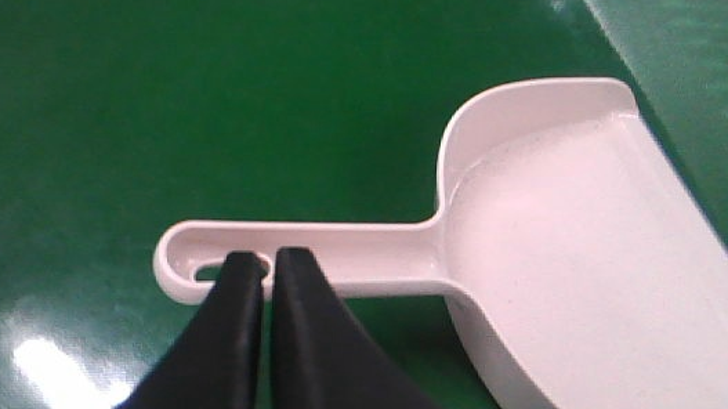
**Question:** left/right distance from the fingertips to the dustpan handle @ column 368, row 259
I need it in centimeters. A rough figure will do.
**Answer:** 4cm to the right

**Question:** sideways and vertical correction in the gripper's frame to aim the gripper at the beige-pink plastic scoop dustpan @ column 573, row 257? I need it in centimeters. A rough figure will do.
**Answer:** 16cm to the right, 12cm down

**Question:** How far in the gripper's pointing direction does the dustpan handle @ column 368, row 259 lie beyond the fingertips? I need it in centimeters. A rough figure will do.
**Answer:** approx. 14cm

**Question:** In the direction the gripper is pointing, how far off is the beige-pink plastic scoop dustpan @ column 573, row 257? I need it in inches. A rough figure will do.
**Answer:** approx. 8in

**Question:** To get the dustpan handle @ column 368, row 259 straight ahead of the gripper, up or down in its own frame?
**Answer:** down

